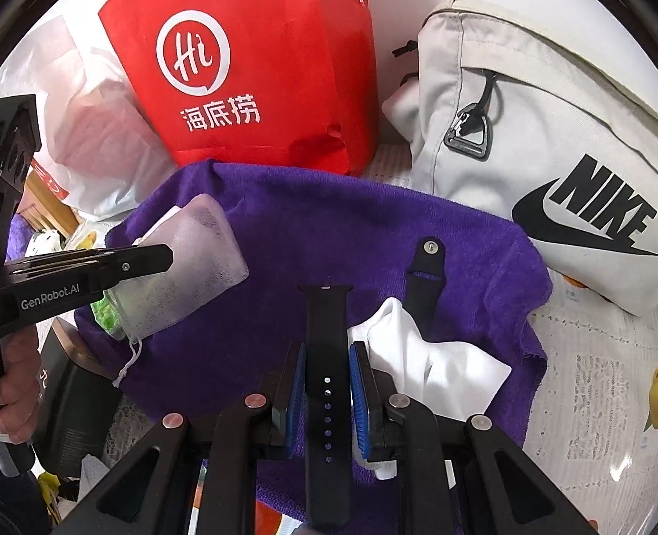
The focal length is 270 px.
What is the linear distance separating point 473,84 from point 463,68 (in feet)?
0.048

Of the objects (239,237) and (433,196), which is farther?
(239,237)

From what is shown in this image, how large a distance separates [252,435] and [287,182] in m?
0.198

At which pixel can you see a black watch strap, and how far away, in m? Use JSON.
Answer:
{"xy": [326, 377], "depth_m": 0.114}

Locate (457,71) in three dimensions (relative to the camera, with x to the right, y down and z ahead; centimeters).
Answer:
(9.0, -13.9, 13.8)

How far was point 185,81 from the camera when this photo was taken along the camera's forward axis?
0.170m

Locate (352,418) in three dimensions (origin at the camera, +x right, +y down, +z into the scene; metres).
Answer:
(0.010, 0.065, 0.104)

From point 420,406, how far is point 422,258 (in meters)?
0.130

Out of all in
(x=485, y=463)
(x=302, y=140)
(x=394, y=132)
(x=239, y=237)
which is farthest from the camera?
(x=394, y=132)

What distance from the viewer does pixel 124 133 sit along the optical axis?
230 millimetres

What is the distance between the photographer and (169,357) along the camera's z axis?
170mm

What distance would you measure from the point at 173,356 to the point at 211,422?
5.23 inches

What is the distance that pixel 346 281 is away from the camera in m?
0.186

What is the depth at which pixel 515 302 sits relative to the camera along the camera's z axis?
123 millimetres

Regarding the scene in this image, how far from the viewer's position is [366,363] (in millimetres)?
100

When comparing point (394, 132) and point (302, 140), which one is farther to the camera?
point (394, 132)

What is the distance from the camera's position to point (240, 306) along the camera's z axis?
0.188 m

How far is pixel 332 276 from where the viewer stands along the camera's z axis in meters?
0.190
